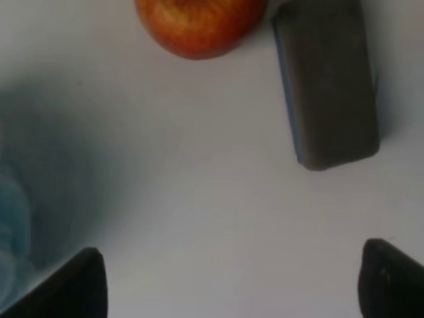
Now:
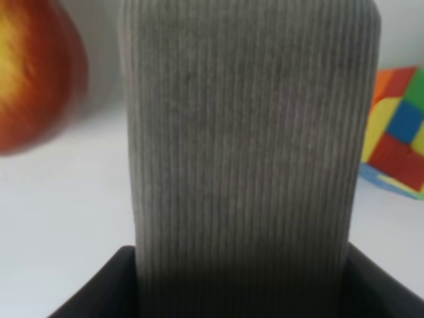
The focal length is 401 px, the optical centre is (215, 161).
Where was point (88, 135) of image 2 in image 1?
[263, 57]
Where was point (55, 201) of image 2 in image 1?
[245, 110]
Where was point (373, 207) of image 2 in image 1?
out of view
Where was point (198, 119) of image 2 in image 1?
out of view
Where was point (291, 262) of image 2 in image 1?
out of view
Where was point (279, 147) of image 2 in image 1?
out of view
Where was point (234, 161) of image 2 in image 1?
out of view
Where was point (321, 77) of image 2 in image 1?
out of view
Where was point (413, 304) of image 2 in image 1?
on the gripper
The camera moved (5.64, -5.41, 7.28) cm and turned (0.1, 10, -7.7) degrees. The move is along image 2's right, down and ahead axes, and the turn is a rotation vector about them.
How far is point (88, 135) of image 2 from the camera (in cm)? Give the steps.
Same point in image 1: (263, 57)
Lens distortion: small
Without the rotation = (263, 57) rotated by (-0.1, -10, 7.7) degrees = (206, 61)
Disparity in x = 206 - 88 = 118 px
Pixels from centre = 206 - 215 = -9 px
Depth = (focal length × move right - pixels from centre × move ahead) / disparity = (401 × 5.64 - (-9) × 7.28) / 118 = (2261.64 - (-65.52)) / 118 = 2327.16 / 118 = 19.7 cm
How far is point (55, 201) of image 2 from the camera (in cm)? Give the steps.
Same point in image 1: (245, 110)
Lens distortion: small
Without the rotation = (245, 110) rotated by (-0.1, -10, 7.7) degrees = (182, 110)
Disparity in x = 182 - 55 = 127 px
Pixels from centre = 182 - 215 = -33 px
Depth = (focal length × move right - pixels from centre × move ahead) / disparity = (401 × 5.64 - (-33) × 7.28) / 127 = (2261.64 - (-240.24)) / 127 = 2501.88 / 127 = 19.7 cm
